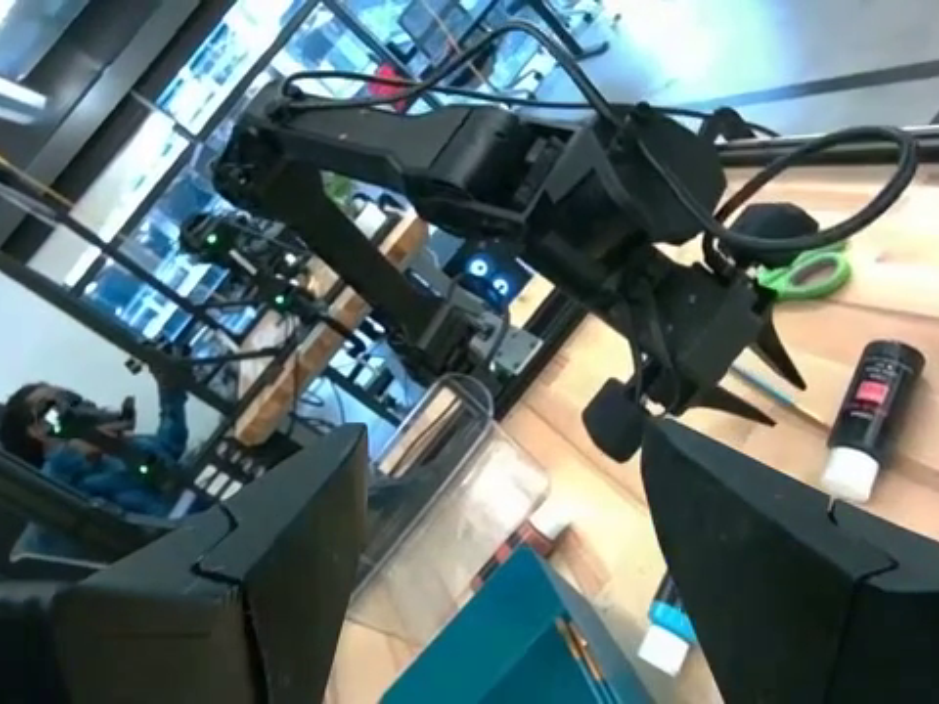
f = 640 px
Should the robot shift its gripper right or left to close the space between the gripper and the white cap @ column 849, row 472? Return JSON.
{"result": "right"}
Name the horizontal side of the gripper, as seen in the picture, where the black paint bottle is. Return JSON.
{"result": "right"}
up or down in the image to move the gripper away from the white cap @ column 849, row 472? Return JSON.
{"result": "up"}
